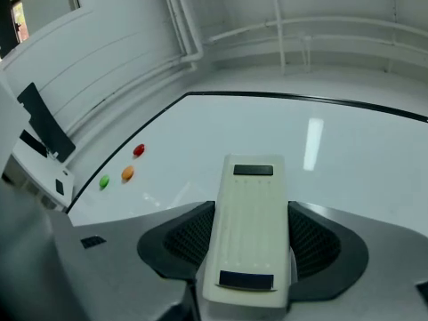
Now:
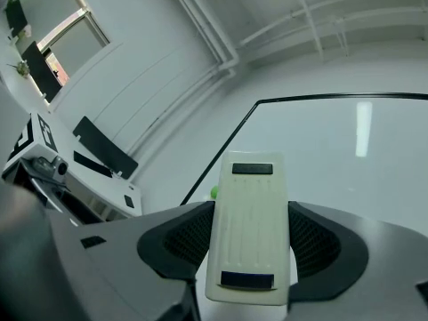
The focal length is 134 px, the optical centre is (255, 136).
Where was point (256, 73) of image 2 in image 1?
[219, 73]
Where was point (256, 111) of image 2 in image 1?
[179, 102]
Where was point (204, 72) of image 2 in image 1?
[164, 60]
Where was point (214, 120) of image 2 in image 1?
[163, 112]
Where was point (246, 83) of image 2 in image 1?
[206, 80]
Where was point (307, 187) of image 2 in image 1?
[173, 187]
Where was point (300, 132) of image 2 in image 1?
[200, 125]
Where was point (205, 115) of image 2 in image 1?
[155, 105]
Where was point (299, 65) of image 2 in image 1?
[260, 73]
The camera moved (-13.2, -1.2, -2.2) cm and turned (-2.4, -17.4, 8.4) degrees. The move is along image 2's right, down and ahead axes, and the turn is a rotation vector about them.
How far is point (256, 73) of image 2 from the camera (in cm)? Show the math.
Match in image 1: (219, 73)
Lens distortion: small
Corrected for the turn = (219, 73) rotated by (2.4, 17.4, -8.4) degrees = (251, 72)
Disparity in x = 251 - 256 = -5 px, too small to triangulate
Depth by eye ≈ 226.4 cm
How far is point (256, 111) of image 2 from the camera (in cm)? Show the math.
Match in image 1: (179, 102)
Lens distortion: too large to triangulate
Depth by eye ≈ 46.5 cm
